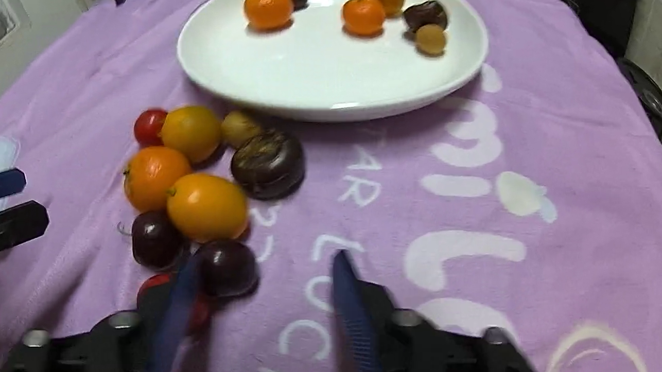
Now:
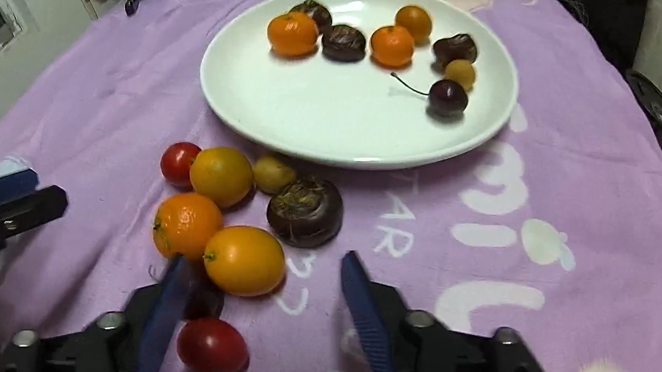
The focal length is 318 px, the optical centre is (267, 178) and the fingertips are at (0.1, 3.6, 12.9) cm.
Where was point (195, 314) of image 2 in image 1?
[158, 264]
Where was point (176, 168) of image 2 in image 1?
[148, 130]
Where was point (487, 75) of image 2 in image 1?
[457, 36]
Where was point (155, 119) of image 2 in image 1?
[135, 93]
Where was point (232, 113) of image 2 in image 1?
[205, 76]
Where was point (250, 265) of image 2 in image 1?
[211, 208]
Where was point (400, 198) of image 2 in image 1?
[367, 150]
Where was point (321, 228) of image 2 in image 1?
[282, 175]
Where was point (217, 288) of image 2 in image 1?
[178, 232]
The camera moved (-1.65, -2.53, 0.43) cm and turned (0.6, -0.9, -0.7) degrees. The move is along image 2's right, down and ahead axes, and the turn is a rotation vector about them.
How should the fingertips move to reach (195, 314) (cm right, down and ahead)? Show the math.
In image 1: (158, 264)
Lens distortion: too large to triangulate
Depth ≈ 14.4 cm
Right of the camera ≈ -3.5 cm
Down from the camera ≈ 6.7 cm
From the fingertips = (right, down, depth) − fingertips = (-3.5, 6.7, 14.4) − (0.1, 3.6, 12.9) = (-3.6, 3.1, 1.5) cm
Would closing now pinch that exact spot? no
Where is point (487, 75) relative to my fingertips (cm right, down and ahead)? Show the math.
In image 1: (457, 36)
Lens distortion: too large to triangulate
Depth ≈ 19.8 cm
Right of the camera ≈ 17.5 cm
Down from the camera ≈ -8.2 cm
From the fingertips = (right, down, depth) − fingertips = (17.5, -8.2, 19.8) − (0.1, 3.6, 12.9) = (17.4, -11.8, 6.9) cm
Would closing now pinch that exact spot? no
